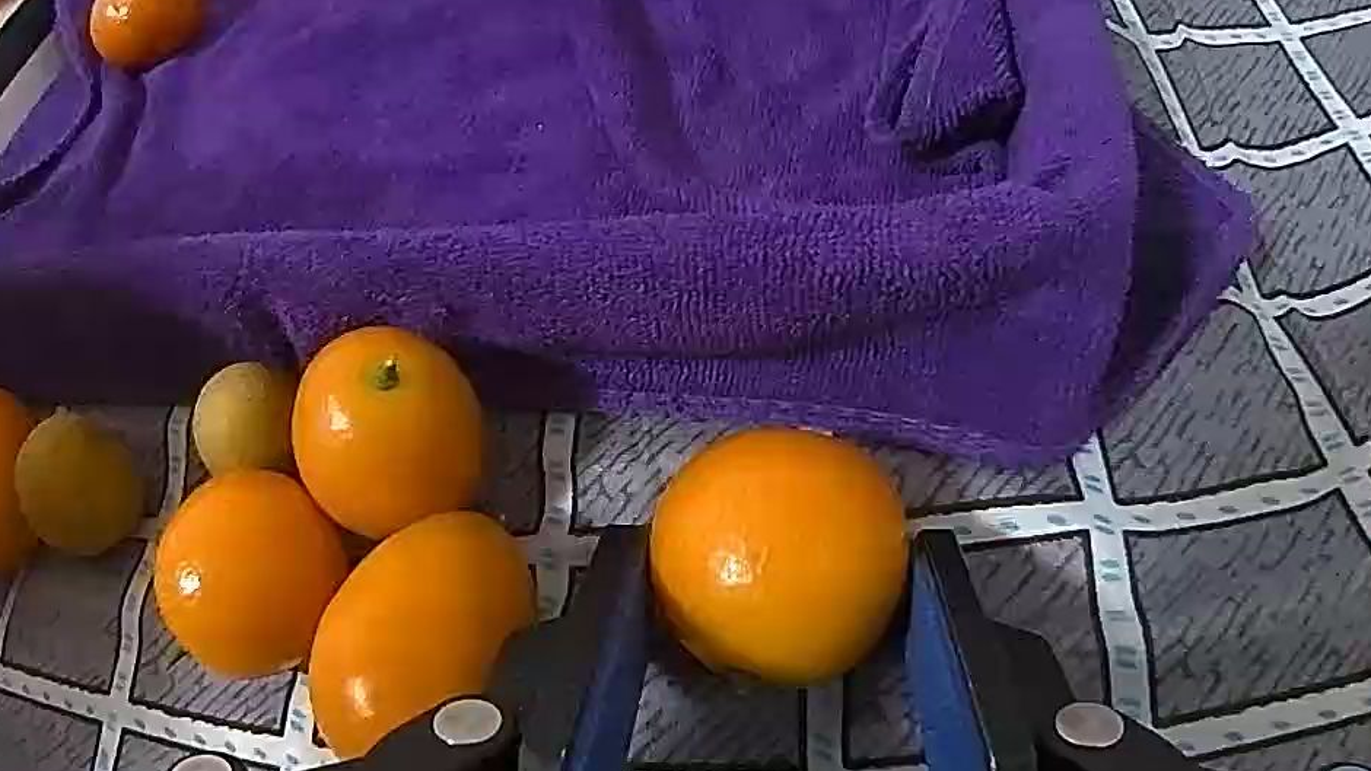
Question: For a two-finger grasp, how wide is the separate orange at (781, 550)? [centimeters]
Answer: 3.1 cm

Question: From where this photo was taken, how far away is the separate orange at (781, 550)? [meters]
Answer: 0.103 m

